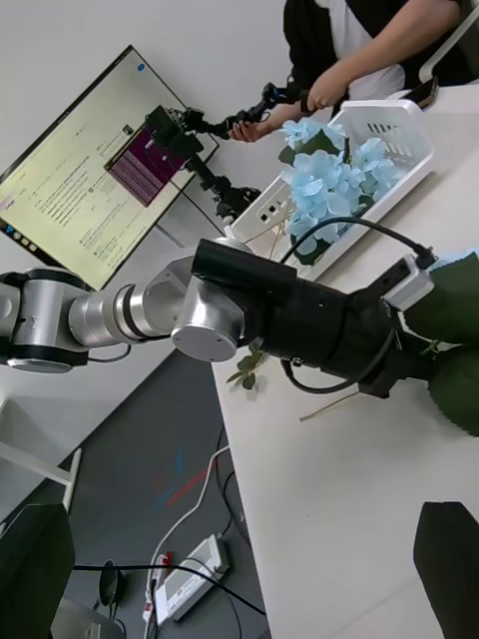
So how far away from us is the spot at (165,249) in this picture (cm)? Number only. 247.8
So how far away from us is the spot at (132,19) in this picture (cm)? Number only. 193.2
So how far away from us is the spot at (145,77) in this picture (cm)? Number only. 196.5
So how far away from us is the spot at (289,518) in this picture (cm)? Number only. 46.0
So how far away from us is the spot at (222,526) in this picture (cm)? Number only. 155.6
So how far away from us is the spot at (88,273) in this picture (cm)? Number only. 191.4
